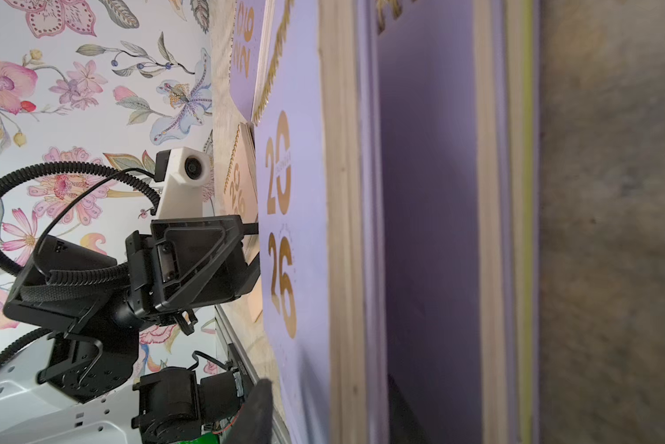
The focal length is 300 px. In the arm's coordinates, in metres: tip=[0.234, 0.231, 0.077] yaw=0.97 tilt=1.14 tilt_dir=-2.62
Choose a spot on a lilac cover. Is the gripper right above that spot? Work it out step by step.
Lilac cover: at (241, 85)
Going straight down, the gripper lands at: (459, 355)
Error right in the picture ≈ -0.295 m
Error up in the picture ≈ 0.200 m
Picture right, in the arm's axes = (cos(yaw), sin(yaw)) = (cos(0.97), sin(0.97)) = (0.565, 0.825)
Picture up, in the arm's axes = (-sin(yaw), cos(yaw)) = (-0.825, 0.565)
Move = error right × picture right + error up × picture up = -0.295 × (0.565, 0.825) + 0.200 × (-0.825, 0.565) = (-0.332, -0.130) m
Target = tip + move = (0.234, 0.231) + (-0.332, -0.130) = (-0.098, 0.101) m
Length of the move = √((-0.332)² + (-0.130)²) = 0.357 m
Lined up (within 0.02 m)? 0.357 ≥ 0.02, so no
